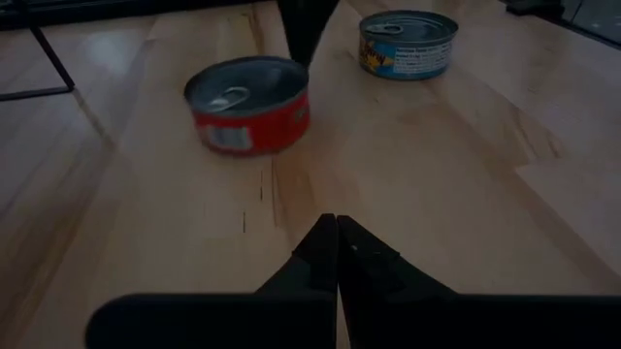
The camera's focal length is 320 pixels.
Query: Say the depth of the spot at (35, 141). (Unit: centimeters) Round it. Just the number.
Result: 24
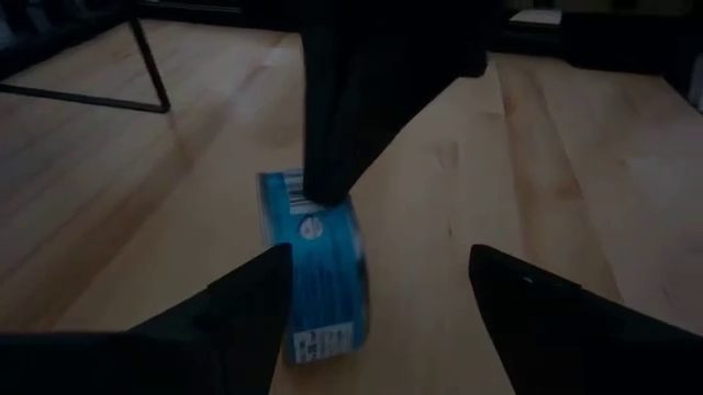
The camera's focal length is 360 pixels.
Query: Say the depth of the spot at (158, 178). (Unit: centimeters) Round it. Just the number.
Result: 27
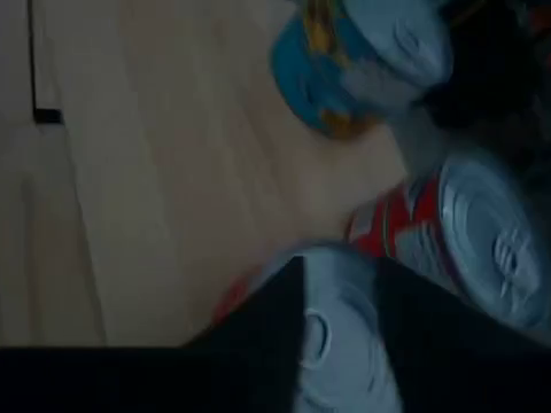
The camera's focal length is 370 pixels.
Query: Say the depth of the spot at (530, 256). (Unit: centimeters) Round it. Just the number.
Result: 17
